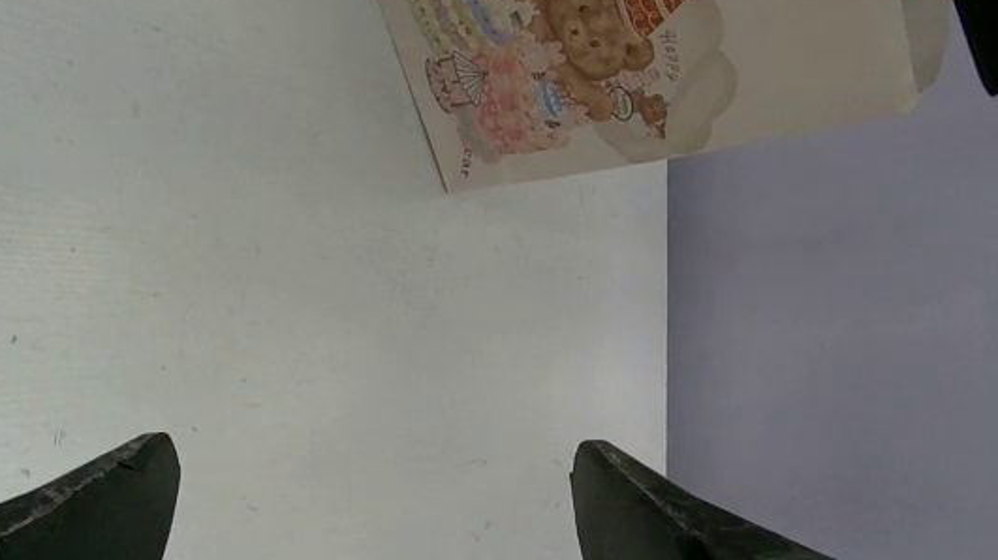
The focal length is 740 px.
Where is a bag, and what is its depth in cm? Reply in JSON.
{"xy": [572, 44], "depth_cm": 38.8}
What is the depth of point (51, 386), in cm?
31.2
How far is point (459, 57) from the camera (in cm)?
43.8
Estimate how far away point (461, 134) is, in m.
0.47
